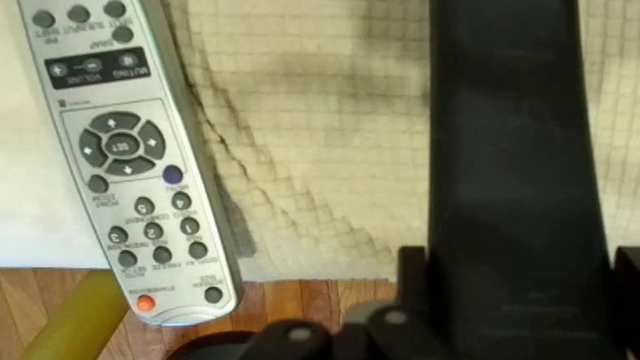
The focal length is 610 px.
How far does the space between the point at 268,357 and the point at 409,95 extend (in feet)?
0.500

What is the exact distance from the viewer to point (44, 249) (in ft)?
1.000

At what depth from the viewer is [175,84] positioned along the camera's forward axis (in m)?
0.231

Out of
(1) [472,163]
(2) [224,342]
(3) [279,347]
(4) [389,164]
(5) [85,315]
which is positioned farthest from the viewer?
(2) [224,342]

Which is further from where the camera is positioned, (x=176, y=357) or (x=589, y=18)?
(x=176, y=357)

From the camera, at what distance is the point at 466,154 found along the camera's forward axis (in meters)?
0.165

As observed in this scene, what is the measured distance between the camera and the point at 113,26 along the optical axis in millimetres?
220

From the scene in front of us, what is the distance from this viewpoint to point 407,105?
9.52 inches

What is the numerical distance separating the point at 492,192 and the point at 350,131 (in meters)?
0.096

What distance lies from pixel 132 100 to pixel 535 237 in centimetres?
14.7

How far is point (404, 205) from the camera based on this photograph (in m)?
0.261

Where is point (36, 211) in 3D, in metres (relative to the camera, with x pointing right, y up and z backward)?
(-0.121, -0.014, -0.285)

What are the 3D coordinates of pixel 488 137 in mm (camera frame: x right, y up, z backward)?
(46, 12, -165)

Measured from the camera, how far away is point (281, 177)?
258mm

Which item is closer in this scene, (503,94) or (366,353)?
(366,353)

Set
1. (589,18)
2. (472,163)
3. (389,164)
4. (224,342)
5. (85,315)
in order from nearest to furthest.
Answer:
(472,163)
(589,18)
(389,164)
(85,315)
(224,342)

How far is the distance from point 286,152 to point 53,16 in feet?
0.300

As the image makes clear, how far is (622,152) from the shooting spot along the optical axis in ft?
0.777

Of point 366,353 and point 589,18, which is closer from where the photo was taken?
point 366,353

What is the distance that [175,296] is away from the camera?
0.852 ft

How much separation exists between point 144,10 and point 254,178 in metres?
0.073

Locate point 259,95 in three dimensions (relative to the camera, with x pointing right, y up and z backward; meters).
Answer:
(-0.023, 0.032, -0.246)

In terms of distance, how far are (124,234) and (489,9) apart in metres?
0.160
